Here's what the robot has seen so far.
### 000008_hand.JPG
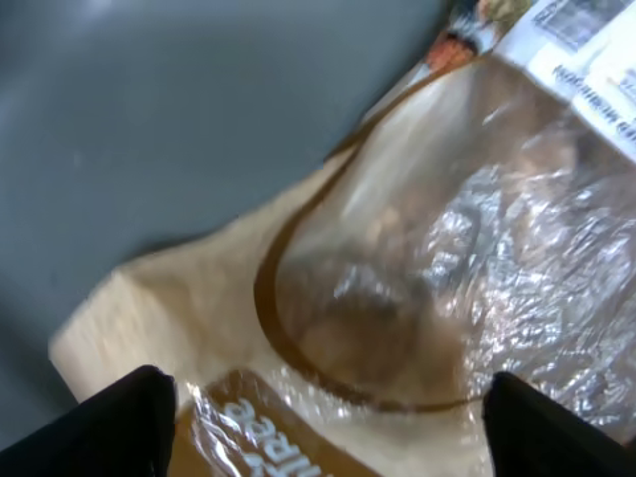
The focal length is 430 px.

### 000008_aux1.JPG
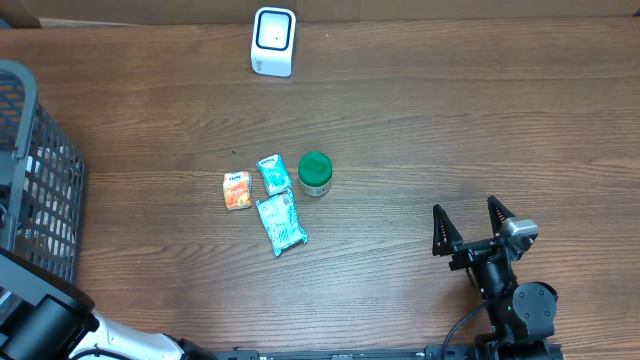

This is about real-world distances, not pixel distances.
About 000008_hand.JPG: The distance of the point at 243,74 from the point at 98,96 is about 5cm.
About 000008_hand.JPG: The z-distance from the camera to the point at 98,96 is 14cm.
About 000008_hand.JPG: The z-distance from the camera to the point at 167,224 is 14cm.
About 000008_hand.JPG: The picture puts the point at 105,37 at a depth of 14cm.
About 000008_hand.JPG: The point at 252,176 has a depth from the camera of 15cm.
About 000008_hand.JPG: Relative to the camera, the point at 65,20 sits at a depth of 14cm.
